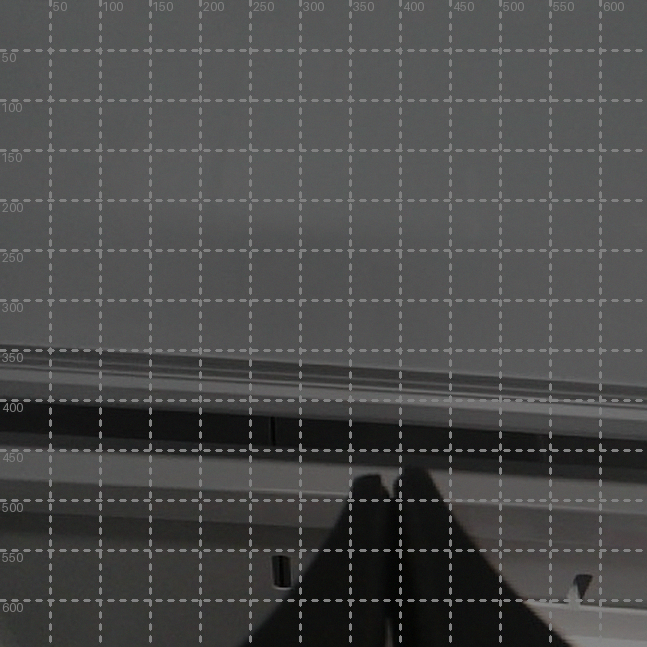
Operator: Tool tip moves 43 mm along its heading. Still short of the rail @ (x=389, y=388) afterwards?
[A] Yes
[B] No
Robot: [A] Yes
